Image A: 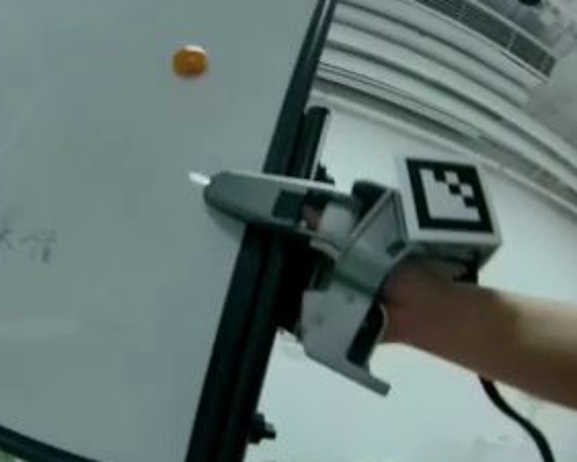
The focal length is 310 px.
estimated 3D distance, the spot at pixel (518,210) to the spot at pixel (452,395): 1.38 meters.
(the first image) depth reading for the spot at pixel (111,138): 0.22 meters.
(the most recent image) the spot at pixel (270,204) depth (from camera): 0.20 meters.
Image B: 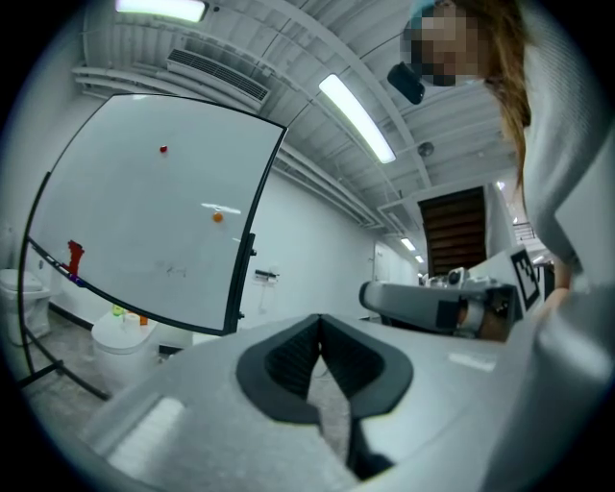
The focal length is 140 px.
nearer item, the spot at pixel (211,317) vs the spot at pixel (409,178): The spot at pixel (211,317).
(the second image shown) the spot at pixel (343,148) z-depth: 1.68 meters.
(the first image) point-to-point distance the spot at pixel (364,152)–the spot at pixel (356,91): 0.43 meters.
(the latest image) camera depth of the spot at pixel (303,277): 1.96 meters.
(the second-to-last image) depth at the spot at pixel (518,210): 1.98 meters.
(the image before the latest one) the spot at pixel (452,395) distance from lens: 1.39 meters.
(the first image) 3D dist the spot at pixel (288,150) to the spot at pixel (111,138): 0.13 meters.
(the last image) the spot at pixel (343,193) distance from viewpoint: 2.30 meters.
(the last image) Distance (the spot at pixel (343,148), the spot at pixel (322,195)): 0.78 meters.
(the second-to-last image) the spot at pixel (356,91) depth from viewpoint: 1.95 meters.
